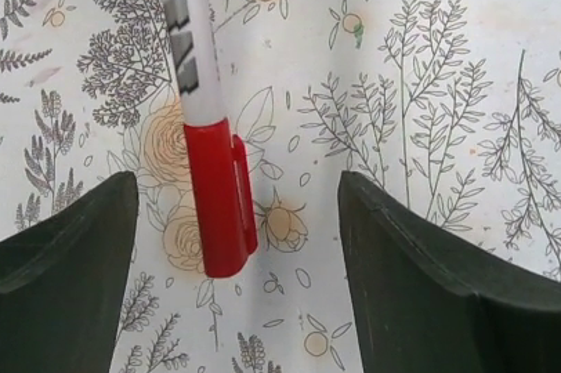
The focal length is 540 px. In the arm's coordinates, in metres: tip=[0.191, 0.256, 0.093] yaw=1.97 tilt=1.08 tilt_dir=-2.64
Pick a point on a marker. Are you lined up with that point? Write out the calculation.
Marker: pixel (219, 158)
Going straight down, the gripper lands at: (237, 185)
Gap right in the image ≈ 0.000 m
Gap up in the image ≈ 0.005 m
Image right, in the arm's axes = (cos(yaw), sin(yaw)) = (cos(1.97), sin(1.97)) = (-0.389, 0.921)
Image up, in the arm's axes = (-sin(yaw), cos(yaw)) = (-0.921, -0.389)
Move = gap right × image right + gap up × image up = 0.000 × (-0.389, 0.921) + 0.005 × (-0.921, -0.389) = (-0.005, -0.002) m
Target = tip + move = (0.191, 0.256) + (-0.005, -0.002) = (0.186, 0.254) m
Distance to move = √((-0.005)² + (-0.002)²) = 0.005 m
Lined up (within 0.02 m)? 0.005 < 0.02, so yes
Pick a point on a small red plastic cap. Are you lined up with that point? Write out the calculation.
Small red plastic cap: pixel (219, 192)
Going straight down, the gripper lands at: (237, 185)
Gap right in the image ≈ 0.000 m
Gap up in the image ≈ -0.003 m
Image right, in the arm's axes = (cos(yaw), sin(yaw)) = (cos(1.97), sin(1.97)) = (-0.389, 0.921)
Image up, in the arm's axes = (-sin(yaw), cos(yaw)) = (-0.921, -0.389)
Move = gap right × image right + gap up × image up = 0.000 × (-0.389, 0.921) + (-0.003) × (-0.921, -0.389) = (0.003, 0.001) m
Target = tip + move = (0.191, 0.256) + (0.003, 0.001) = (0.194, 0.257) m
Distance to move = √(0.003² + 0.001²) = 0.003 m
Lined up (within 0.02 m)? 0.003 < 0.02, so yes
